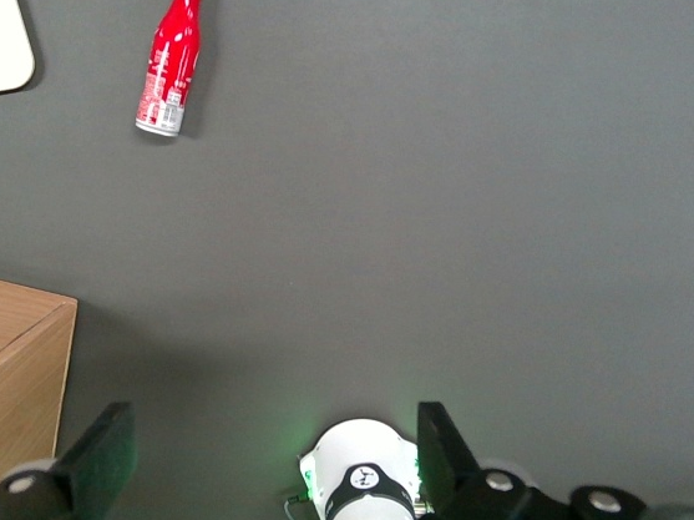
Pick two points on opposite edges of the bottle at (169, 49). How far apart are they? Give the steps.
Physical size: about 5.1 cm
Opposite edges: (152, 45), (197, 56)
Apparent size = sqrt((197 - 152)^2 + (56 - 45)^2) = 46 px
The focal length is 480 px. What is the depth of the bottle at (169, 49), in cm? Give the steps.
Distance = focal length * physical size / apparent size = 480 * 5.1 / 46 = 53.2 cm
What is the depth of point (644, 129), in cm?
63.1
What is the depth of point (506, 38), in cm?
59.5
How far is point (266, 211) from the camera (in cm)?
64.3
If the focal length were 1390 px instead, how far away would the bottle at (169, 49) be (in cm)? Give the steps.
Distance = focal length * physical size / apparent size = 1390 * 5.1 / 46 = 154.1 cm
